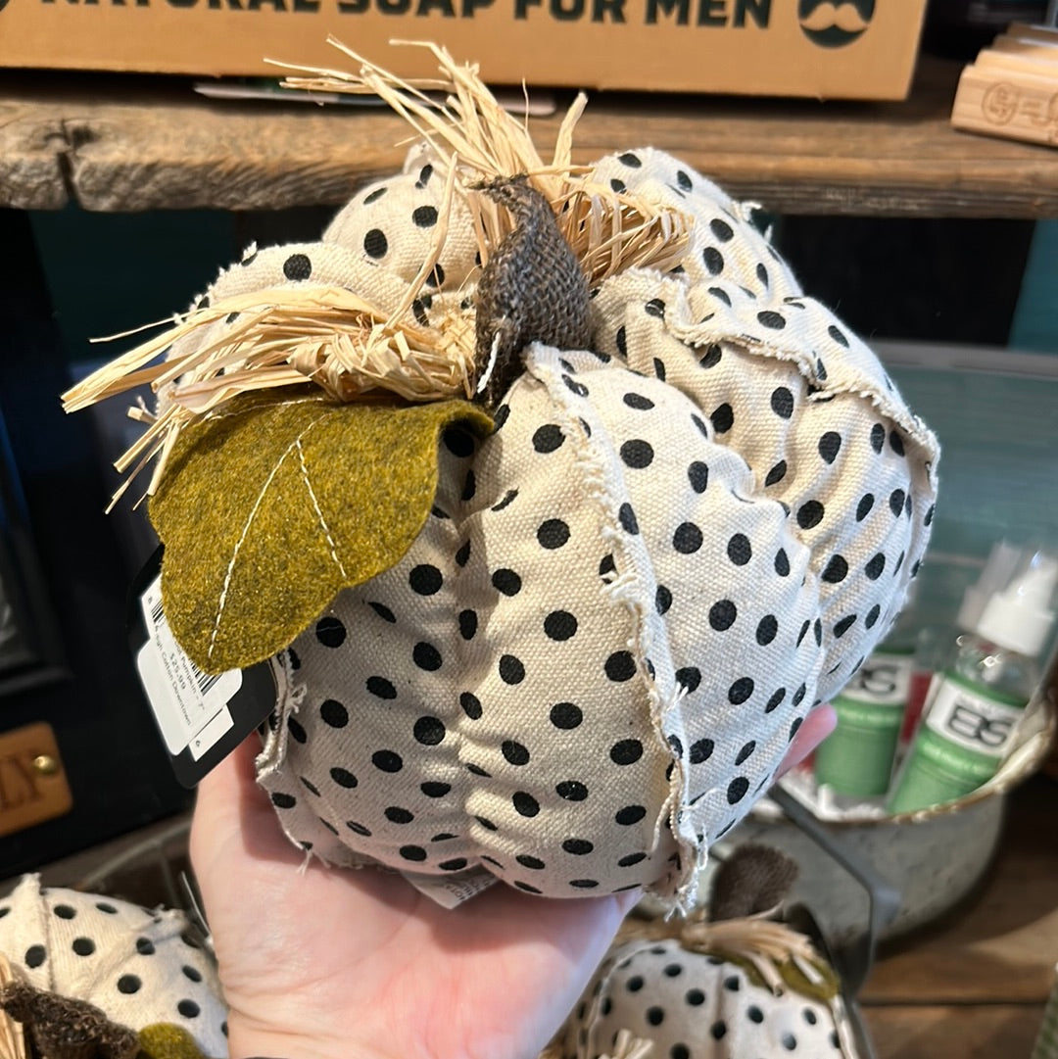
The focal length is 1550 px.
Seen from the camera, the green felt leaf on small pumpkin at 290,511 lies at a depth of 32.7 cm.
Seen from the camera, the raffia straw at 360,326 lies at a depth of 35.0 cm.
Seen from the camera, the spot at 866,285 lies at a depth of 71.5 cm.
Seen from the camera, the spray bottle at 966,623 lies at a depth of 65.0 cm.
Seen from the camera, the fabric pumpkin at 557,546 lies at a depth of 33.7 cm.
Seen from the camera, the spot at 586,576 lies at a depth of 33.6 cm.
